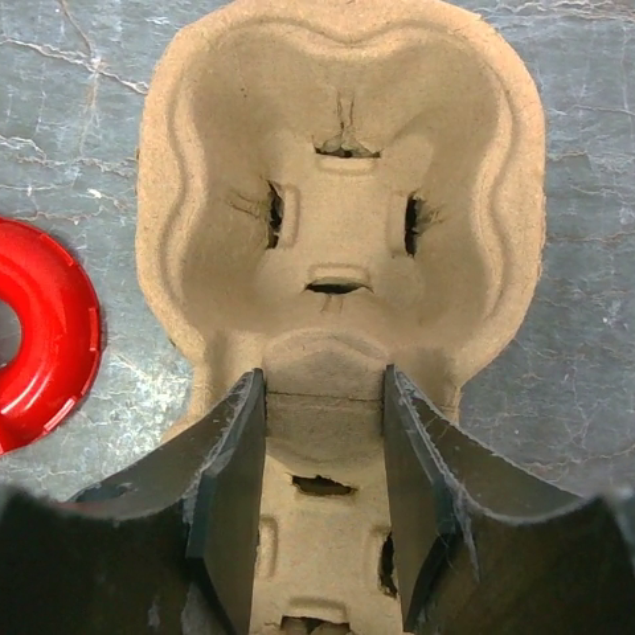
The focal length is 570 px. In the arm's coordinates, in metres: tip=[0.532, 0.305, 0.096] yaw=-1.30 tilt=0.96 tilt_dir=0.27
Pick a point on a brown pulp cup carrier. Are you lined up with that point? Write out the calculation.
Brown pulp cup carrier: at (340, 225)
Spot straight below the gripper: (325, 383)
Error right in the picture: about 0.004 m
Error up in the picture: about 0.050 m
Picture right, in the arm's axes = (cos(yaw), sin(yaw)) = (cos(-1.30), sin(-1.30)) = (0.267, -0.964)
Picture up, in the arm's axes = (-sin(yaw), cos(yaw)) = (0.964, 0.267)
Move = error right * picture right + error up * picture up = 0.004 * (0.267, -0.964) + 0.050 * (0.964, 0.267) = (0.049, 0.009) m
Target = tip + move = (0.532, 0.305) + (0.049, 0.009) = (0.581, 0.314) m
Distance to move = sqrt(0.049^2 + 0.009^2) = 0.050 m
Lined up (within 0.02 m)? 0.050 >= 0.02, so no
